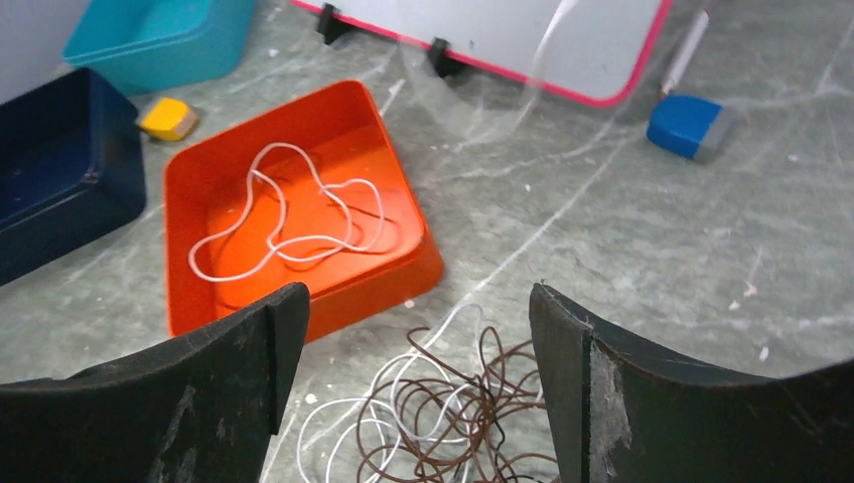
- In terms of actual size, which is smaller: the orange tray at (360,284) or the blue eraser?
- The blue eraser.
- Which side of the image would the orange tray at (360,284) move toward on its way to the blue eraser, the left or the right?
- Right.
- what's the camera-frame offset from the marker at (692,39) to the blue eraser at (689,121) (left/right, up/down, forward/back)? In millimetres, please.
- 34 millimeters left / 85 millimeters down / 53 millimeters back.
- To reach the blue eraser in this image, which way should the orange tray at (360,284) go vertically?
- Up.
